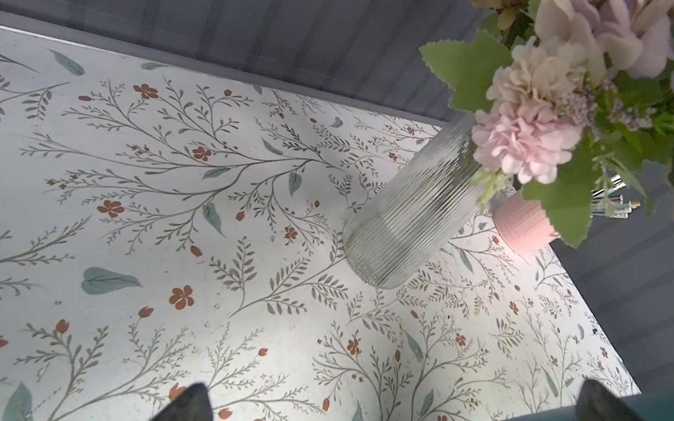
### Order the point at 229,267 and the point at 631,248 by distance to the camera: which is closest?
the point at 229,267

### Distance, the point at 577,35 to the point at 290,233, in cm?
around 28.1 cm

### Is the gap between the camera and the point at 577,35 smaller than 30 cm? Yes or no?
yes

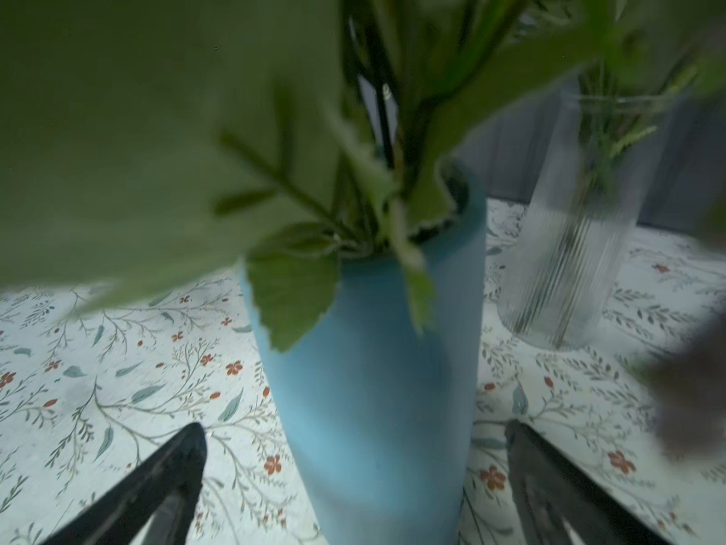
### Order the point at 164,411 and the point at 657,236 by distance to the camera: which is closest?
the point at 164,411

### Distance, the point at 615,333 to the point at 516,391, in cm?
around 12.4 cm

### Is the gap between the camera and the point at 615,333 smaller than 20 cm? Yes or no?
no

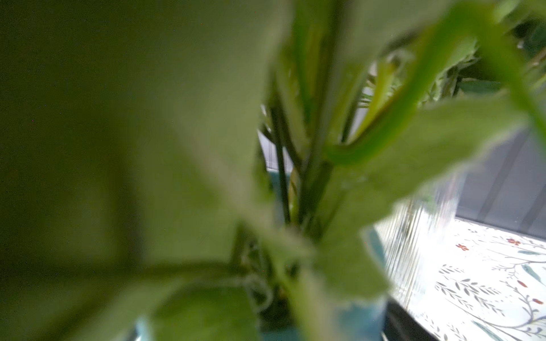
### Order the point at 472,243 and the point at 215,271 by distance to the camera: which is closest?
the point at 215,271

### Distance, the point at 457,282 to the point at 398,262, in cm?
around 13.7 cm

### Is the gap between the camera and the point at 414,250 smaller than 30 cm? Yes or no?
yes

